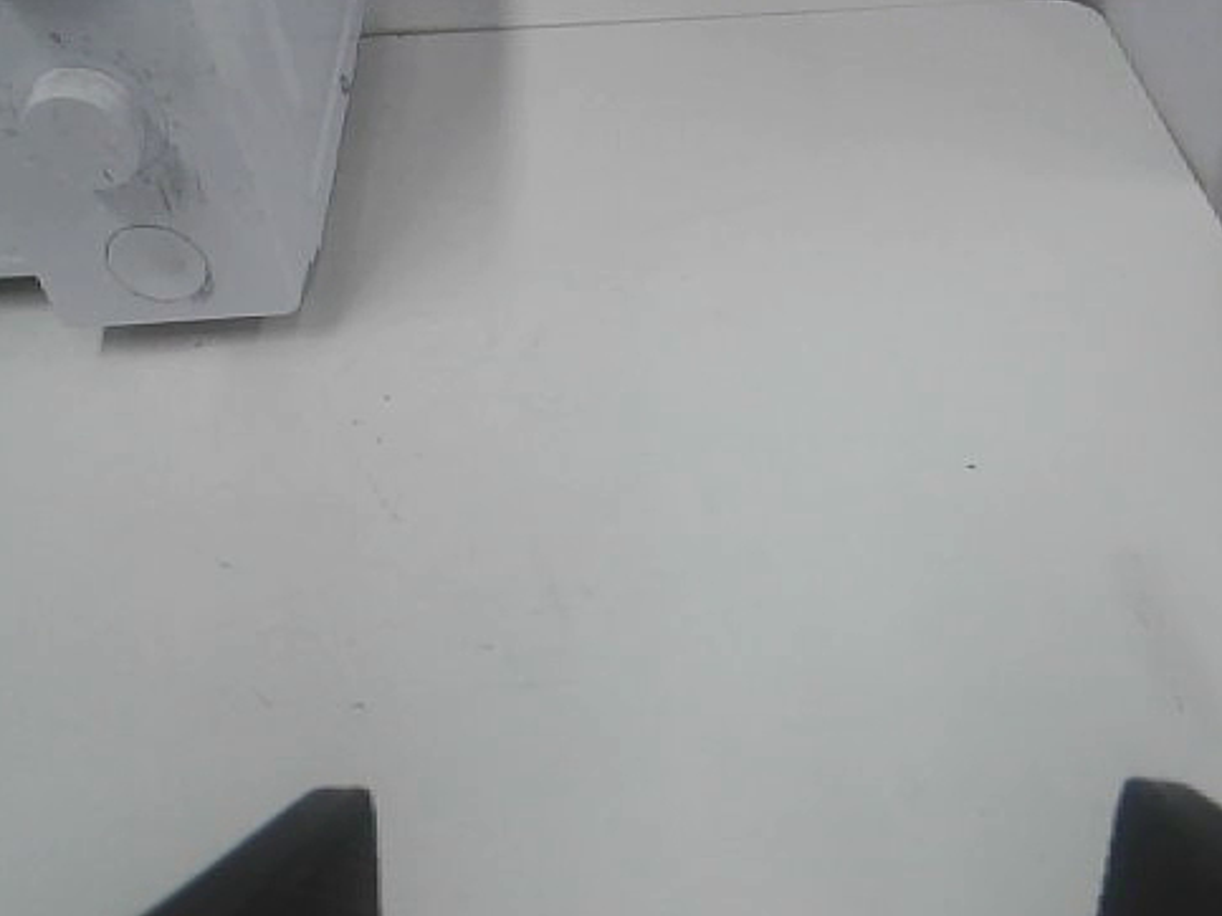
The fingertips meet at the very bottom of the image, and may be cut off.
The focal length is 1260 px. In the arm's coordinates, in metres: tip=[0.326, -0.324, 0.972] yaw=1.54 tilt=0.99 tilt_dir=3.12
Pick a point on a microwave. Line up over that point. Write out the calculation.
Microwave: at (137, 117)
Spot straight below the gripper: below the picture
Gap right in the picture ~ -0.197 m
Gap up in the picture ~ 0.322 m
Picture right, in the arm's axes = (cos(yaw), sin(yaw)) = (cos(1.54), sin(1.54)) = (0.031, 1.000)
Picture up, in the arm's axes = (-sin(yaw), cos(yaw)) = (-1.000, 0.031)
Move = gap right * picture right + gap up * picture up = -0.197 * (0.031, 1.000) + 0.322 * (-1.000, 0.031) = (-0.328, -0.187) m
New position = tip + move = (0.326, -0.324) + (-0.328, -0.187) = (-0.002, -0.511) m
Length of the move = sqrt((-0.328)**2 + (-0.187)**2) = 0.378 m
Already lined up (within 0.02 m)? 0.378 >= 0.02, so no
